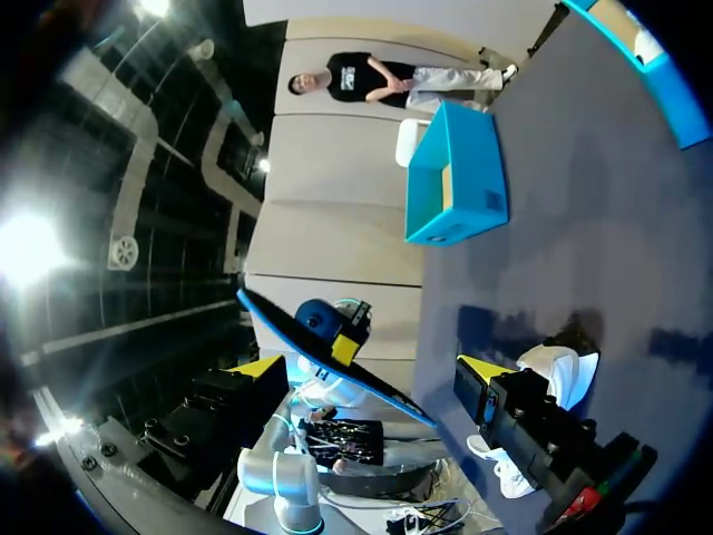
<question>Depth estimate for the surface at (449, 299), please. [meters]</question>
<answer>approximately 0.718 meters</answer>
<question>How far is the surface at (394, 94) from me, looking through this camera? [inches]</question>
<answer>approximately 56.0 inches</answer>
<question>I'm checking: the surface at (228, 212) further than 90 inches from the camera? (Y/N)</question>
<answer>Y</answer>
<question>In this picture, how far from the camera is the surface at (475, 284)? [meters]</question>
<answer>approximately 0.570 meters</answer>
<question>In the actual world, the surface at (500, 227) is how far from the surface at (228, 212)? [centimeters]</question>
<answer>approximately 570.5 centimeters</answer>
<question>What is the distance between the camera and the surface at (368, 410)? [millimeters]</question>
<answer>approximately 1888 millimeters</answer>
